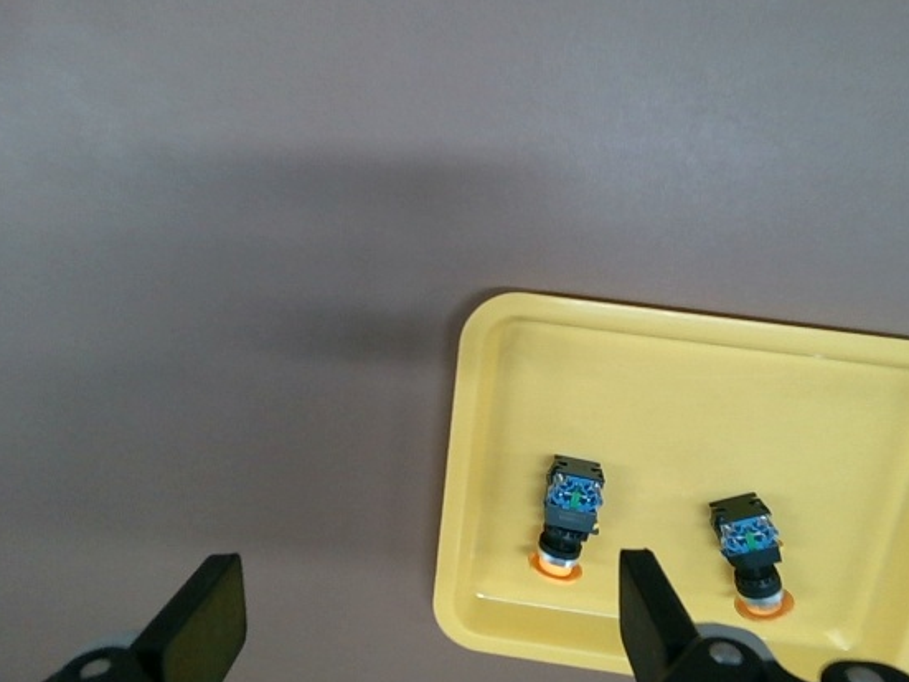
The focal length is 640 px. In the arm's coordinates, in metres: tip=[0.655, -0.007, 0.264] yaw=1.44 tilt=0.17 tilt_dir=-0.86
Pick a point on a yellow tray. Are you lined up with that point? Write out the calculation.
Yellow tray: pixel (863, 435)
Going straight down, the gripper lands at: (496, 330)
Error right in the picture ≈ 0.241 m
Error up in the picture ≈ -0.074 m
Picture right, in the arm's axes = (cos(yaw), sin(yaw)) = (cos(1.44), sin(1.44)) = (0.130, 0.991)
Picture up, in the arm's axes = (-sin(yaw), cos(yaw)) = (-0.991, 0.130)
Move = error right × picture right + error up × picture up = 0.241 × (0.130, 0.991) + (-0.074) × (-0.991, 0.130) = (0.105, 0.229) m
New position = tip + move = (0.655, -0.007) + (0.105, 0.229) = (0.760, 0.222) m
Distance to move = √(0.105² + 0.229²) = 0.252 m
Lined up (within 0.02 m)? 0.252 ≥ 0.02, so no
